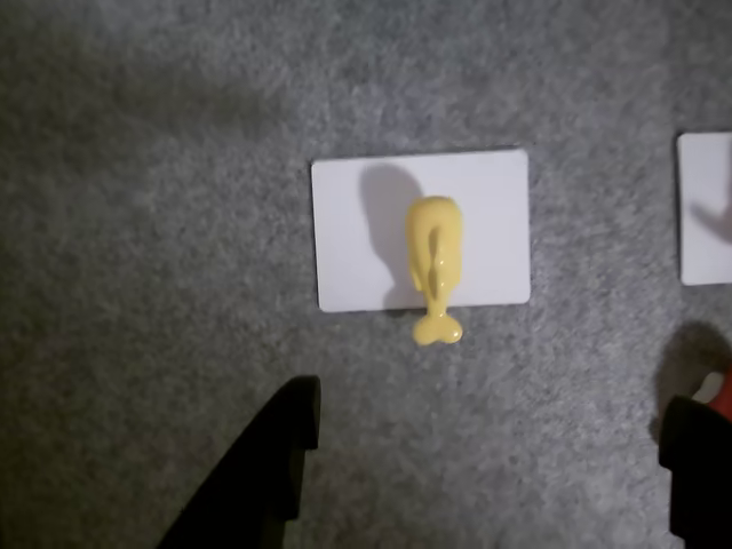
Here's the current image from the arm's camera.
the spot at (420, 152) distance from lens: 0.240m
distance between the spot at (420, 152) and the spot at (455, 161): 0.031m
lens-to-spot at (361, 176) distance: 0.242m
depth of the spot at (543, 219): 0.243m
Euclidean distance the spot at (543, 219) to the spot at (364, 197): 0.156m
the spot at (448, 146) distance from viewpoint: 0.240m
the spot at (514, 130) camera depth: 0.238m
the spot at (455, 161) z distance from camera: 0.239m
